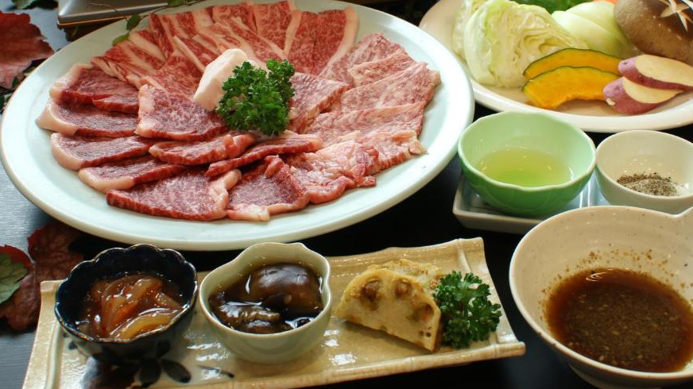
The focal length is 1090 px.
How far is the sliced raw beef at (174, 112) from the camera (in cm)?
79.4
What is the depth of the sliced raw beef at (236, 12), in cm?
91.3
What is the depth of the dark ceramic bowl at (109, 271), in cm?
63.9
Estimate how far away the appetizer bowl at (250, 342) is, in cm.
63.3
